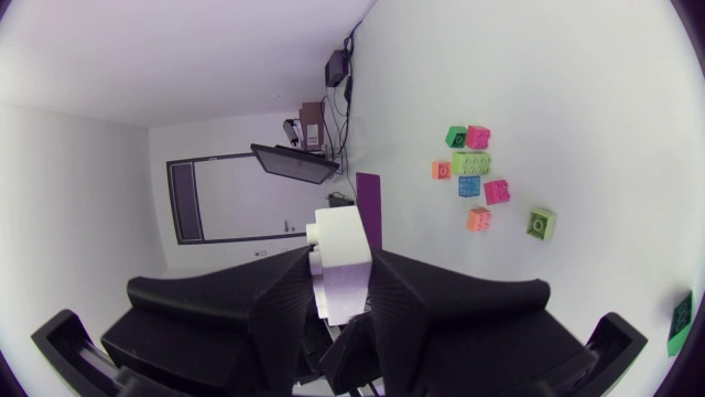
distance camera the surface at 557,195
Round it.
It's about 21 centimetres away.
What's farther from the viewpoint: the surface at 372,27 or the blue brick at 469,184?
The more distant is the surface at 372,27.
